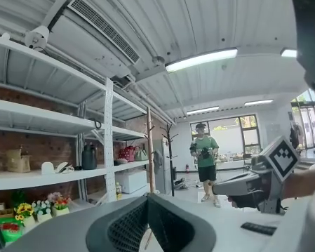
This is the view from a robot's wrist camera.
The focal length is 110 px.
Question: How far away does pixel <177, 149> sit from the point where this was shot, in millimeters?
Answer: 5347

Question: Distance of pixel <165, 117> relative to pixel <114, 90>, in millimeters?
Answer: 2328

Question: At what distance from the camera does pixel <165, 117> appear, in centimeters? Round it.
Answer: 405

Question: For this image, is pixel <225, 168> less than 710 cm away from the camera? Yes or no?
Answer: Yes.

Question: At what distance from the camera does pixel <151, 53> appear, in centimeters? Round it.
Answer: 182

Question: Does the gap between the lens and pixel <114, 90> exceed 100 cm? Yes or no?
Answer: Yes.

